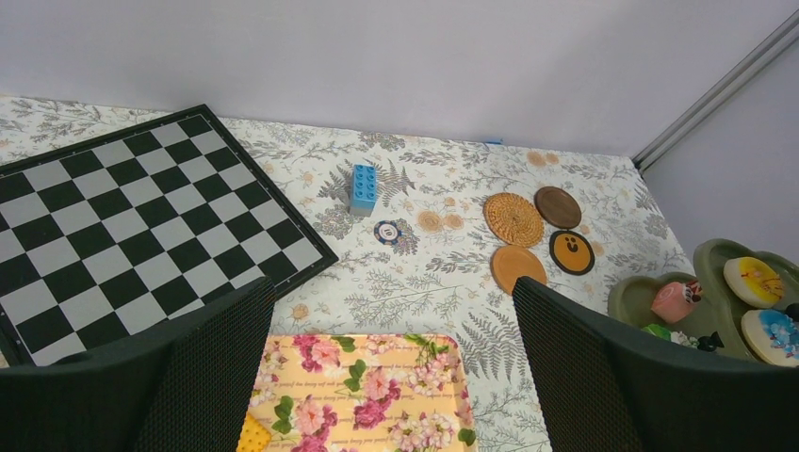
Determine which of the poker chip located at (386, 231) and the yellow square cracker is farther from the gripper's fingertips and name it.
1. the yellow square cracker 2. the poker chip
2
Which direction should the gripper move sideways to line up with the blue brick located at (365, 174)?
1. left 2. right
1
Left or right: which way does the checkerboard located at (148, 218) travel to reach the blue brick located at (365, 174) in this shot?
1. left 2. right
2
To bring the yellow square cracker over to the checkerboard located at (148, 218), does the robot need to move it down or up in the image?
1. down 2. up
2
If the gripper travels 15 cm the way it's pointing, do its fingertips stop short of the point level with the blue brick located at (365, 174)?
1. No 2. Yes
2
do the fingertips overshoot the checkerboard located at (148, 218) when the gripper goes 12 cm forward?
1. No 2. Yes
1
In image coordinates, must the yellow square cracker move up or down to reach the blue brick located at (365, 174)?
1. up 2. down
1
